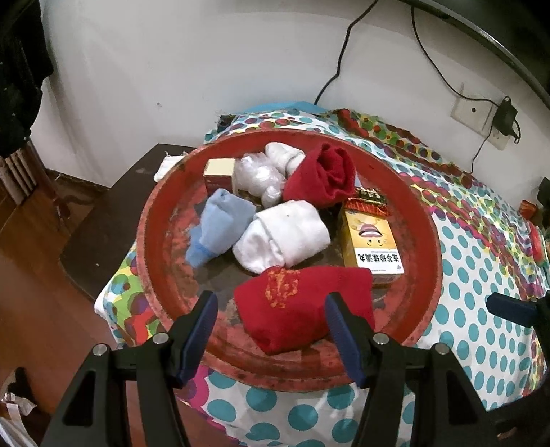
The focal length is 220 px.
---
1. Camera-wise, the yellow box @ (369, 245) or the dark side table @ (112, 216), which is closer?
The yellow box is nearer.
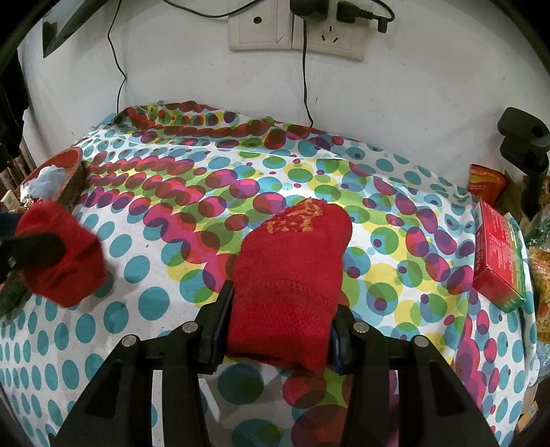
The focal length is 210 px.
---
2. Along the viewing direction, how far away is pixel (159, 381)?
I'd say 3.4 in.
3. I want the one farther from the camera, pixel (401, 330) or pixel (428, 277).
Pixel (428, 277) is further away.
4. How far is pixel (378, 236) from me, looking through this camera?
Close to 6.0 in.
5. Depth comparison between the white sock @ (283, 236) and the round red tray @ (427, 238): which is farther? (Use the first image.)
It would be the round red tray.
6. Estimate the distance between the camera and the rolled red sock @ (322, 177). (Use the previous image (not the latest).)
7.3 in.
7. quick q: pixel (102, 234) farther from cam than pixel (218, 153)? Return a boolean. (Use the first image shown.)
True
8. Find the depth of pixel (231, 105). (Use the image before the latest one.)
It's roughly 18.7 in from the lens.
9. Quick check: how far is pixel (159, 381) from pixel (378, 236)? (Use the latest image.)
About 7.2 in, straight-line.
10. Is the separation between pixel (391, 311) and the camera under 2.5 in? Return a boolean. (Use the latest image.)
False
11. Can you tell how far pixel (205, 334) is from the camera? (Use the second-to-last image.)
It's roughly 3.4 in from the lens.
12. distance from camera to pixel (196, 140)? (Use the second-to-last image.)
It's 23.3 in away.
